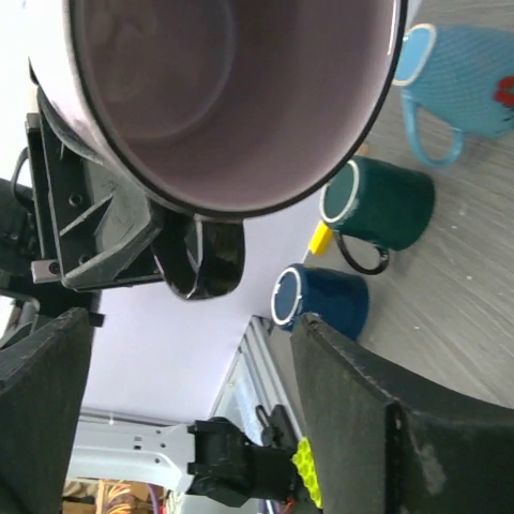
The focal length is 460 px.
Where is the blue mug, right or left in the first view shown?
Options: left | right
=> right
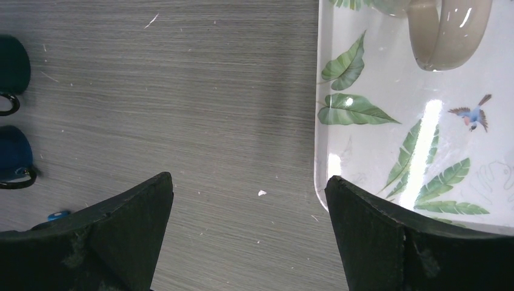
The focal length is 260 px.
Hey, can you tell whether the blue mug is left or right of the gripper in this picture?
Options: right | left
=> left
